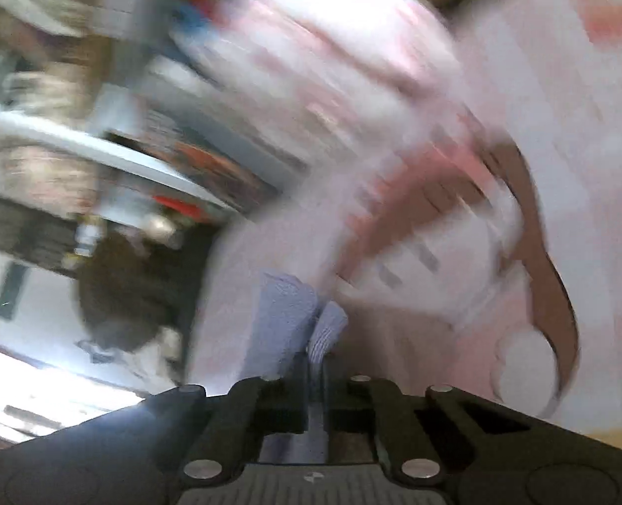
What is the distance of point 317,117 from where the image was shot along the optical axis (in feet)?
1.008

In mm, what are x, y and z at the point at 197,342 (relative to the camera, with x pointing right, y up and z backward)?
(-218, -171, -676)

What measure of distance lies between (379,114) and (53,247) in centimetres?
221.4

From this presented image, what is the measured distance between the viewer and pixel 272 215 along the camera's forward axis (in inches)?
19.89

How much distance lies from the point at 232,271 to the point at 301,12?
44.0 centimetres

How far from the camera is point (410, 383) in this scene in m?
0.188

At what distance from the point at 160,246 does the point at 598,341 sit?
0.867 m

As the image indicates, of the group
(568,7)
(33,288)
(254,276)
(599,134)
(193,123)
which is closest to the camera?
(599,134)

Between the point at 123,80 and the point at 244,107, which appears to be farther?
the point at 123,80

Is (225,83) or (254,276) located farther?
(254,276)

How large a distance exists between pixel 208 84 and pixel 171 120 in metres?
0.068

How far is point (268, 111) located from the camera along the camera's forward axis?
0.334 m

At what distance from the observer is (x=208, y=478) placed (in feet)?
0.169

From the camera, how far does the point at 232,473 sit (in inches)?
2.10

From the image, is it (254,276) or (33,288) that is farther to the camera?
(33,288)

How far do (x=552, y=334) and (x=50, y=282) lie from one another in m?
2.795

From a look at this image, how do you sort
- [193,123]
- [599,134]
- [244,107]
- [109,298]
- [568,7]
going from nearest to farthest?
[599,134] < [568,7] < [244,107] < [193,123] < [109,298]

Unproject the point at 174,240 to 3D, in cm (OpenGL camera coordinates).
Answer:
(-32.3, 3.0, -84.1)

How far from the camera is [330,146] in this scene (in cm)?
33.8

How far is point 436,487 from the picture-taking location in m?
0.050

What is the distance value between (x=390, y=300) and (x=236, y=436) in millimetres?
179

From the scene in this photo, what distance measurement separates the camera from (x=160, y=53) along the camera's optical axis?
1.419ft

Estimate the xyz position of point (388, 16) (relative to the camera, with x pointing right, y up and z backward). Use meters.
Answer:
(0.057, 0.176, -0.231)
